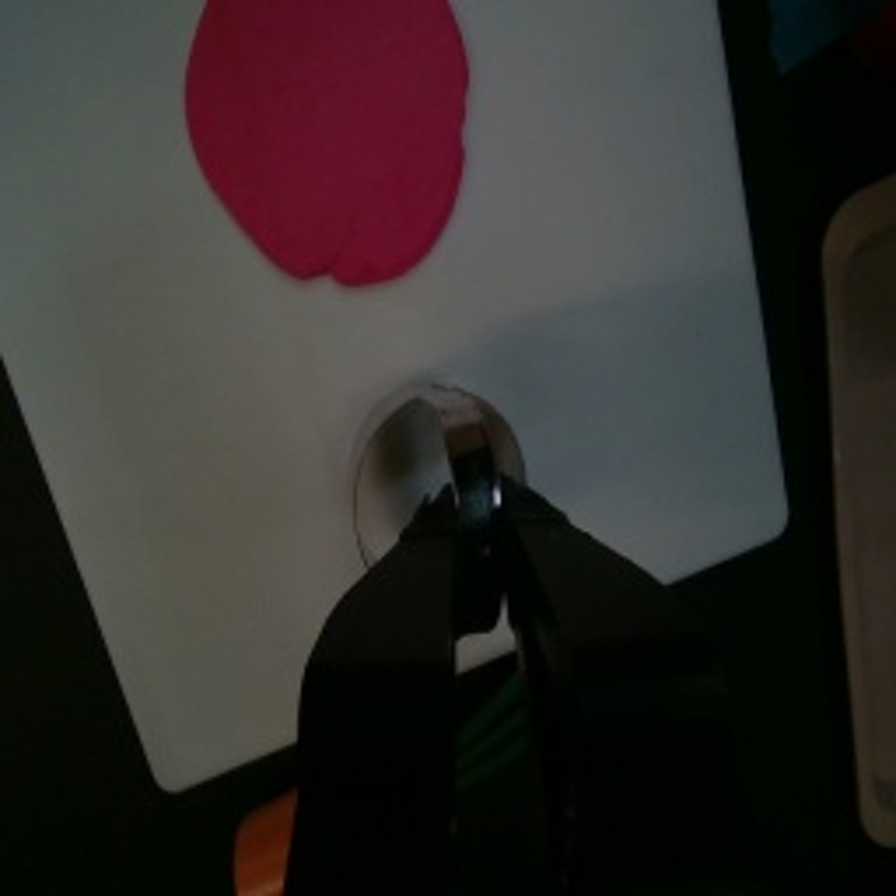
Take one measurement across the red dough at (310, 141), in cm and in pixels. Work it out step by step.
Real span ≈ 9.4 cm
Endpoints: (194, 141), (460, 141)
Span in the image = 460 - 194 = 266 px
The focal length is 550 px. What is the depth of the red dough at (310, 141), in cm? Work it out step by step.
Depth = focal length · real span / span in the image = 550 · 9.4 / 266 = 19.4 cm
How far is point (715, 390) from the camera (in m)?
0.217
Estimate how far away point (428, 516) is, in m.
0.119
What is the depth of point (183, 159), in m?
0.188
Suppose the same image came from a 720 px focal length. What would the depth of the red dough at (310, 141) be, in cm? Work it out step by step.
Depth = focal length · real span / span in the image = 720 · 9.4 / 266 = 25.4 cm
